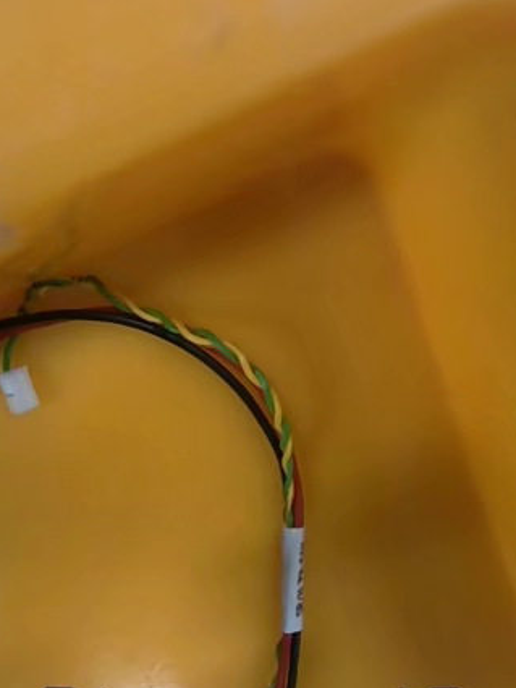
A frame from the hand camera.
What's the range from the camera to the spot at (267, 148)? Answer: The spot at (267, 148) sits about 11.2 cm away.
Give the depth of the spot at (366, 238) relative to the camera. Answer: I'd estimate 11.5 cm.
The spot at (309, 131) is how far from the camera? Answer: It's roughly 11.2 cm from the lens.
